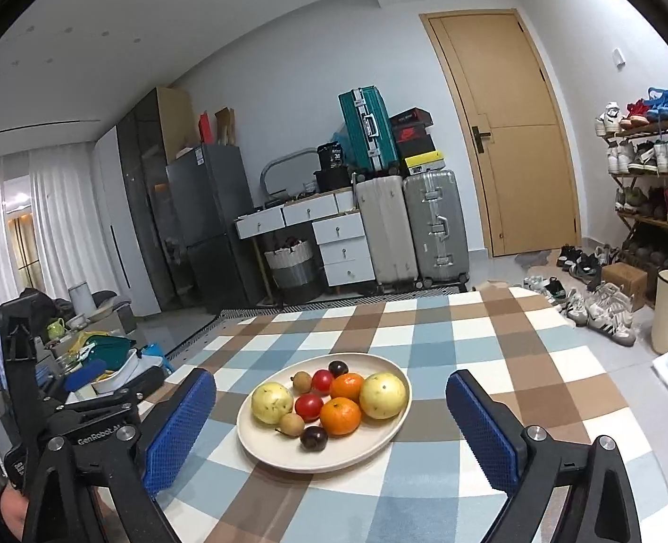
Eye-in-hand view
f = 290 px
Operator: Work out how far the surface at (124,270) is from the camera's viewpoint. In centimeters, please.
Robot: 279.6 centimeters.
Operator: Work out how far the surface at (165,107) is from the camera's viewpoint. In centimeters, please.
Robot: 213.3 centimeters.
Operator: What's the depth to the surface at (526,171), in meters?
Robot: 2.145 meters.
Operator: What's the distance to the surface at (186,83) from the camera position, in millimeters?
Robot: 2451 millimeters.
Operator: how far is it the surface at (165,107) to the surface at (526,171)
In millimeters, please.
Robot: 3460 millimeters.
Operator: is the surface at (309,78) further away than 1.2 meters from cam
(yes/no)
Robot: Yes.
